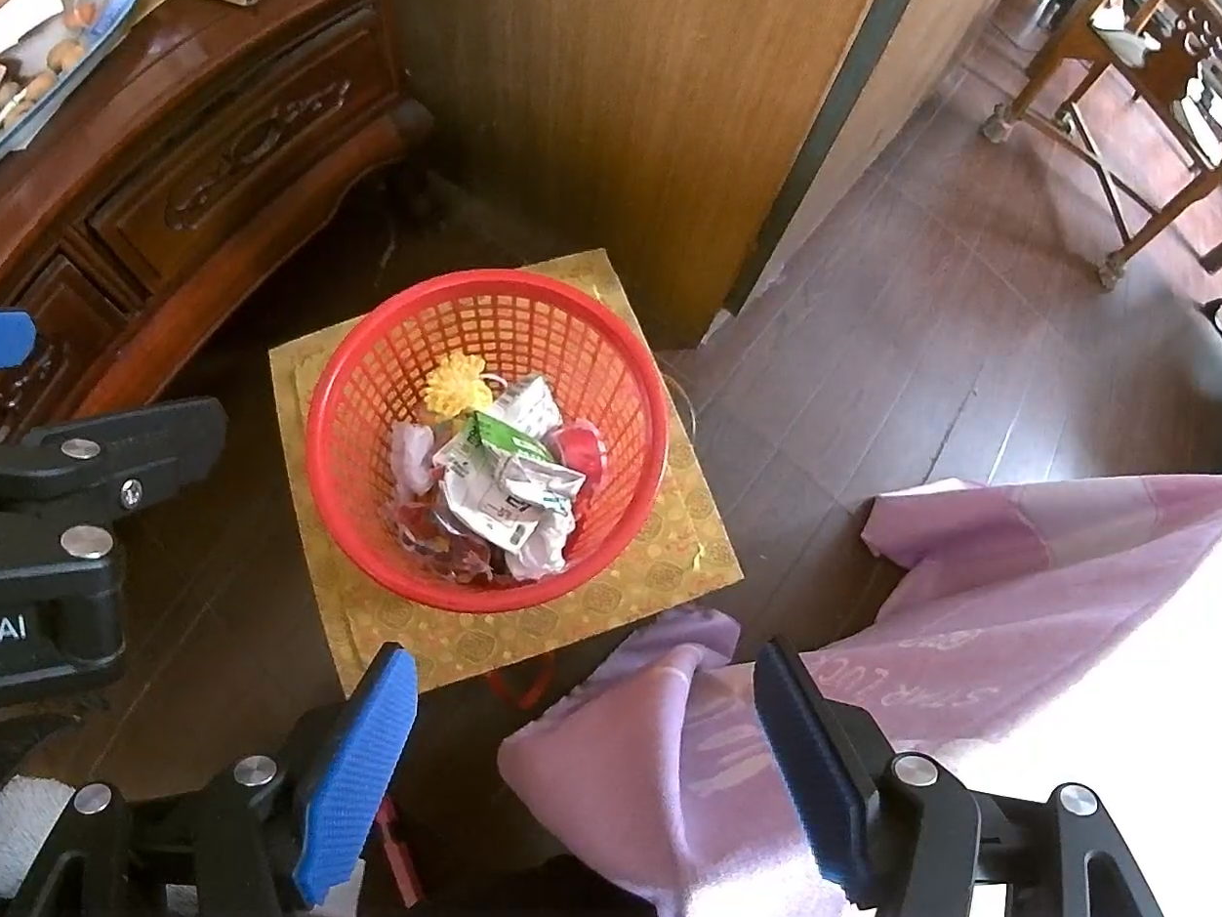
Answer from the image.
Would carrying the red basket at pixel (522, 322) to the pink cloth at pixel (646, 781) move it farther from the camera or closer to the camera?

Closer

Image-space vertical direction needed to move the red basket at pixel (522, 322) onto the pink cloth at pixel (646, 781): up or down?

Down

Does the width of the red basket at pixel (522, 322) exceed 130 mm? True or false?

True

